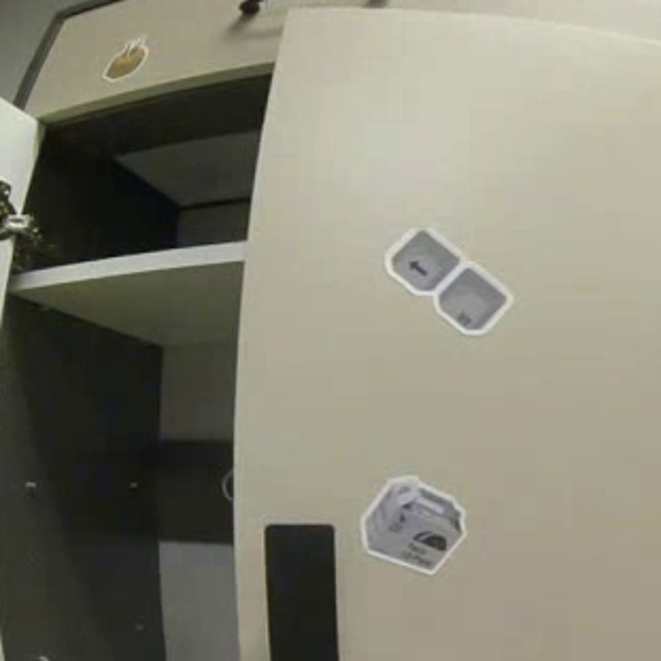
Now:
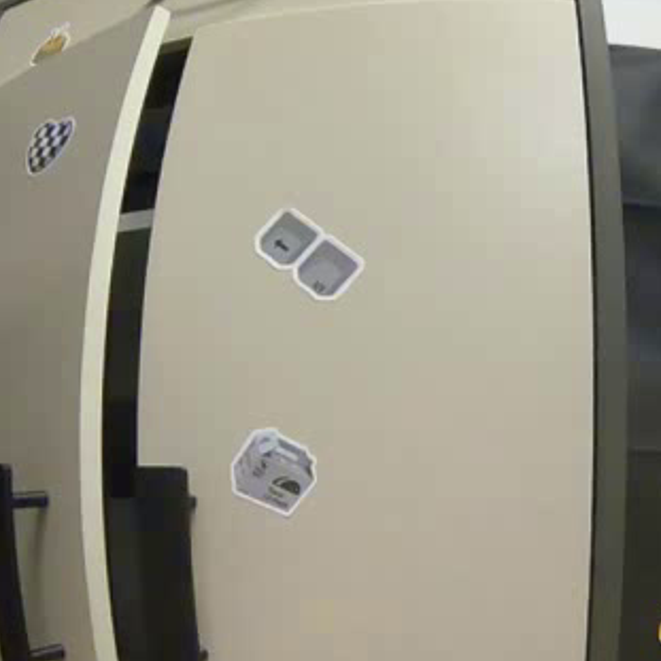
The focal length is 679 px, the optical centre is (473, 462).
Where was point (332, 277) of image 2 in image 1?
[478, 309]
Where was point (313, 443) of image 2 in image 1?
[458, 492]
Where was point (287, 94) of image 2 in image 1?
[409, 122]
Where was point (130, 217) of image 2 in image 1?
[225, 248]
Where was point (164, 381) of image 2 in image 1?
[272, 423]
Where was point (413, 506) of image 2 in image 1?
[560, 551]
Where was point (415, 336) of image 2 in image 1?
[561, 379]
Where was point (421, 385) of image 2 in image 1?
[568, 429]
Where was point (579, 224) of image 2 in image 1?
out of view
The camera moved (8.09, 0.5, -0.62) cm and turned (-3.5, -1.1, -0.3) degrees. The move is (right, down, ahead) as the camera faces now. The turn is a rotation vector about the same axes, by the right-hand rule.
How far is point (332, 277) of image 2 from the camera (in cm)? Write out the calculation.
Match in image 1: (478, 309)
Lens distortion: too large to triangulate
Depth by eye: about 34.2 cm
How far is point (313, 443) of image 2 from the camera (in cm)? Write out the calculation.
Match in image 1: (458, 492)
Lens distortion: small
Corrected for the turn = (458, 492) rotated by (3.5, 1.1, 0.3) degrees = (471, 450)
Parallax in x = 471 - 313 = 158 px
Pixels from centre = 471 - 473 = -2 px
Depth = (focal length * move right - pixels from centre * move ahead) / parallax = (679 * 8.09 - (-2) * (-0.62)) / 158 = (5493.11 - 1.24) / 158 = 5491.87 / 158 = 34.8 cm
